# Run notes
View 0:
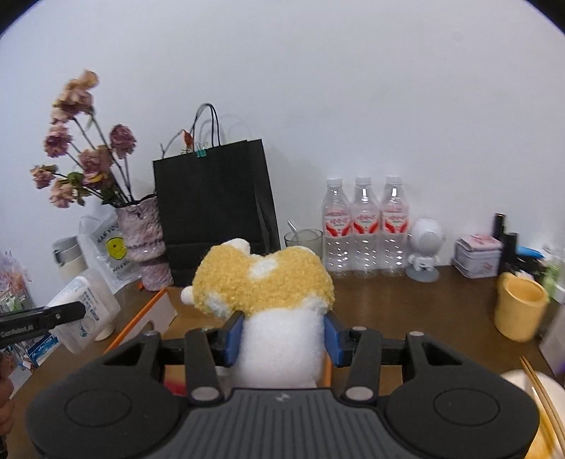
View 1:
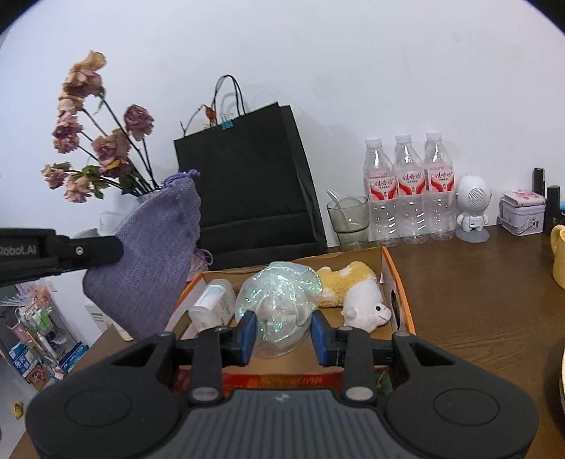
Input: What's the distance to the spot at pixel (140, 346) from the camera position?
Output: 77 millimeters
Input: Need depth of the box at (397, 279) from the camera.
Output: 296 millimeters
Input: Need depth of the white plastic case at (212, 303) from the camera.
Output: 385 millimeters
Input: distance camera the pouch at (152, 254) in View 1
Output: 188 millimeters
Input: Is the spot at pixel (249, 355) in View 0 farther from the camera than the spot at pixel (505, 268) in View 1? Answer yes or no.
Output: no
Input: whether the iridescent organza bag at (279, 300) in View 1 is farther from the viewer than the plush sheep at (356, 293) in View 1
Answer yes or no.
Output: no
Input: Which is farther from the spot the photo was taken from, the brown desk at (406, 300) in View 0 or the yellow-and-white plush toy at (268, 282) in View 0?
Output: the brown desk
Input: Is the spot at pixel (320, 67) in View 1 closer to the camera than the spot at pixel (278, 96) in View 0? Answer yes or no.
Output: yes
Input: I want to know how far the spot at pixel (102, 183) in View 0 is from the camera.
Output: 451 millimeters
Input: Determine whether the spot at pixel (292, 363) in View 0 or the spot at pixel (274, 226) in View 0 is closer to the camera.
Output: the spot at pixel (292, 363) in View 0
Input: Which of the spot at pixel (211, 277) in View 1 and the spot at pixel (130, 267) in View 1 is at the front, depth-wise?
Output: the spot at pixel (130, 267) in View 1
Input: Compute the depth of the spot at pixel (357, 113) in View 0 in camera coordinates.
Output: 479 millimeters
